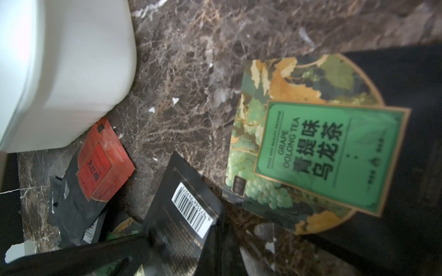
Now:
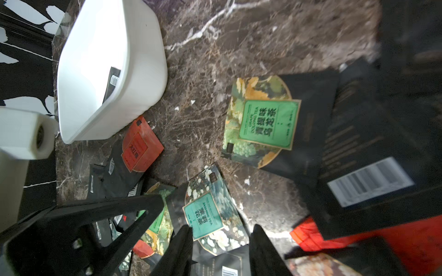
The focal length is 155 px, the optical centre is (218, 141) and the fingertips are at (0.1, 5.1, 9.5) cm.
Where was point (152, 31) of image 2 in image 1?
out of view
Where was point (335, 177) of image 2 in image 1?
out of view
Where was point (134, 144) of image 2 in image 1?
[93, 159]
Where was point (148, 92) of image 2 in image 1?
[104, 85]
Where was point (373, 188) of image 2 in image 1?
out of view
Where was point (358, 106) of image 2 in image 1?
out of view
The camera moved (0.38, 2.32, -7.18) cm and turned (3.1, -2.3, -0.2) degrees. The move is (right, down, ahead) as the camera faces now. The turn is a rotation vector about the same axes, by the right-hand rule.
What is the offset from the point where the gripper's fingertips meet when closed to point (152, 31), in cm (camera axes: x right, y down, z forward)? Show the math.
Same point in image 1: out of view, so can't triangulate
Depth by eye ≈ 20.4 cm
Right of the camera ≈ -8.6 cm
Down from the camera ≈ -13.6 cm
Offset = (right, down, depth) - fingertips = (-8.6, -13.6, 20.4) - (0.1, 5.1, 9.5) = (-8.7, -18.7, 10.9) cm
Would the fingertips close on that exact spot? no
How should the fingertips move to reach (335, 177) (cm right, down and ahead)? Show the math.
Same point in image 1: out of view, so can't triangulate
Depth by eye ≈ 10.9 cm
Right of the camera = (x - centre x) · depth / focal length = (335 - 218) · 10.9 / 155 = 8.2 cm
Down from the camera = (y - centre y) · depth / focal length = (177 - 141) · 10.9 / 155 = 2.5 cm
Offset = (right, down, depth) - fingertips = (8.2, 2.5, 10.9) - (0.1, 5.1, 9.5) = (8.1, -2.6, 1.4) cm
Would the fingertips close on that exact spot? no
